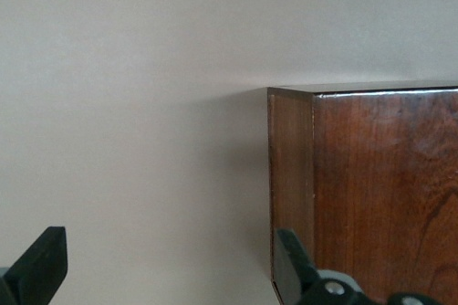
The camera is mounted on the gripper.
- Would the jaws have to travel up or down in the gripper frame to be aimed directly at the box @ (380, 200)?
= down
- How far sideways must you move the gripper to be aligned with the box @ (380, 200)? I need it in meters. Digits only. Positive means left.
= -0.220
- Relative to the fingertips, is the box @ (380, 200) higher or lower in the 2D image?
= higher
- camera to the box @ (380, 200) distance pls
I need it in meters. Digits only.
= 0.392
